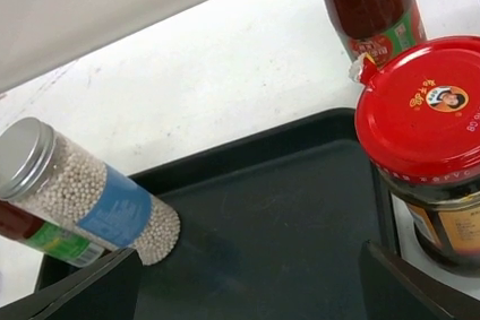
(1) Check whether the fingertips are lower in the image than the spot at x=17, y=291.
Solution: no
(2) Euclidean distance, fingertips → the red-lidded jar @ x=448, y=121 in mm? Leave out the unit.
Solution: 89
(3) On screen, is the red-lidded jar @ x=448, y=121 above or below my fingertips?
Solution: above
